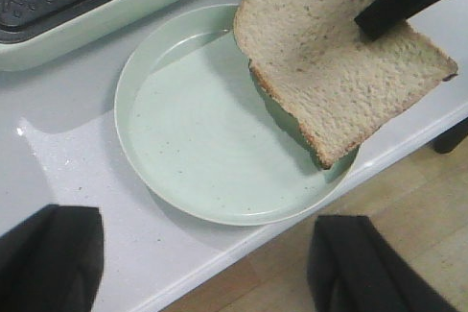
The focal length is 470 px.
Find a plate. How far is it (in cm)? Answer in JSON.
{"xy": [209, 142], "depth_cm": 34.9}
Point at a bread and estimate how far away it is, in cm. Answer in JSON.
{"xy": [341, 82], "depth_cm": 31.9}
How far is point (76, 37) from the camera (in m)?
0.343
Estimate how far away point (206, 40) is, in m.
0.386
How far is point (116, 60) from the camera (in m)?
0.381
